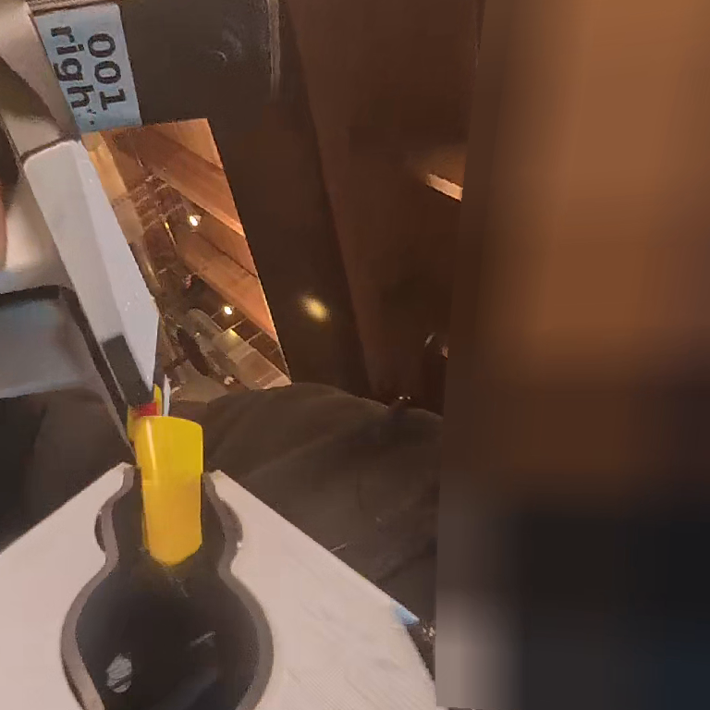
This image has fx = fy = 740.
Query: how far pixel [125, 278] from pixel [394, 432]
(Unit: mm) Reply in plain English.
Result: Between pixel [125, 278] and pixel [394, 432], the distance is 259 mm.
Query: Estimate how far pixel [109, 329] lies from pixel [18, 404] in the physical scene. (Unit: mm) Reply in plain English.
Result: Taking depth into account, pixel [18, 404] and pixel [109, 329] are 281 mm apart.
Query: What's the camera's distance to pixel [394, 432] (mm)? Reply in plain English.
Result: Looking through the camera, pixel [394, 432] is about 413 mm away.
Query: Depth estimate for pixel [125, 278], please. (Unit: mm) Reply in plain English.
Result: The distance between the camera and pixel [125, 278] comes out to 171 mm.
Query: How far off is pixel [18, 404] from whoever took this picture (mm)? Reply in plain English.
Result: The picture puts pixel [18, 404] at a depth of 403 mm.
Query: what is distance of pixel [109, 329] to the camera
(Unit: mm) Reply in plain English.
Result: Pixel [109, 329] sits 160 mm from the camera.
